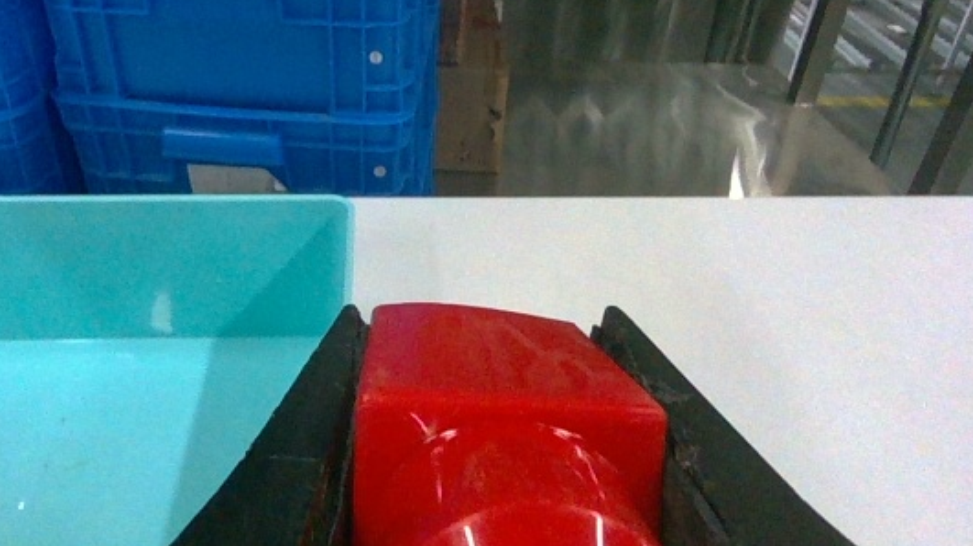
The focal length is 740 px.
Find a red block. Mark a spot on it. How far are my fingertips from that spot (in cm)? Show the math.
Where the fingertips would meet: pixel (473, 336), depth ≈ 10.1 cm
Red block: pixel (510, 435), depth ≈ 7.4 cm
Forward = object depth − fingertip depth = 7.4 − 10.1 = -2.7 cm
Right of the fingertips ≈ 0.1 cm
Down from the fingertips ≈ 0.4 cm
Distance = √(forward² + right² + down²) = √((-2.7)² + 0.1² + 0.4²) = 2.7 cm
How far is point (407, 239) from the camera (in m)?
0.549
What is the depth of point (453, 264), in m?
0.526
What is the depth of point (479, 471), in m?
0.069
